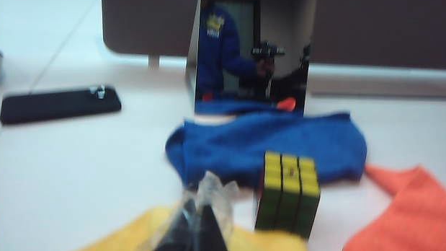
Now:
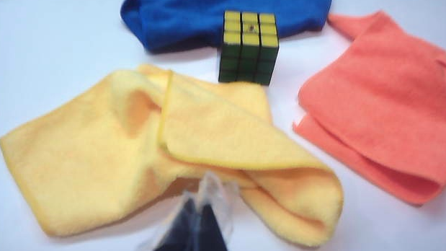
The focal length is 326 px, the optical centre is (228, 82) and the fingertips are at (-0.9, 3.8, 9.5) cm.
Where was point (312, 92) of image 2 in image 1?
out of view
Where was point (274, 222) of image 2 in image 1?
out of view
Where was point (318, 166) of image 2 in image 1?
out of view
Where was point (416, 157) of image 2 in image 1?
out of view
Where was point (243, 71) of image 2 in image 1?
[281, 219]
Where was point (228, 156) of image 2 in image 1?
out of view
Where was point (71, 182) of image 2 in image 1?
out of view
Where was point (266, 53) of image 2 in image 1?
[307, 202]
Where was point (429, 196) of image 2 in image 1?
out of view
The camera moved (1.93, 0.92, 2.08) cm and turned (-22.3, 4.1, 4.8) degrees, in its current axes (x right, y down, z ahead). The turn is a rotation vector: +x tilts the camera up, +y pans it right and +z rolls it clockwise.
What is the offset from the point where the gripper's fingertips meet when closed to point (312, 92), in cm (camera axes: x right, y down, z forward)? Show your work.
Match in image 1: out of view, so can't triangulate
Depth ≈ 33.1 cm
Right of the camera = (x - centre x) × depth / focal length = (312 - 228) × 33.1 / 326 = 8.5 cm
Down from the camera = (y - centre y) × depth / focal length = (92 - 82) × 33.1 / 326 = 1.0 cm
From the fingertips = (right, down, depth) - fingertips = (8.5, 1.0, 33.1) - (-0.9, 3.8, 9.5) = (9.4, -2.8, 23.6) cm
Would closing now pinch that exact spot? no
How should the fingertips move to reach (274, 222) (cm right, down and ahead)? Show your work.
Match in image 1: out of view, so can't triangulate
Depth ≈ 24.3 cm
Right of the camera = (x - centre x) × depth / focal length = (274 - 228) × 24.3 / 326 = 3.4 cm
Down from the camera = (y - centre y) × depth / focal length = (222 - 82) × 24.3 / 326 = 10.4 cm
From the fingertips = (right, down, depth) - fingertips = (3.4, 10.4, 24.3) - (-0.9, 3.8, 9.5) = (4.3, 6.6, 14.8) cm
Would closing now pinch that exact spot? no
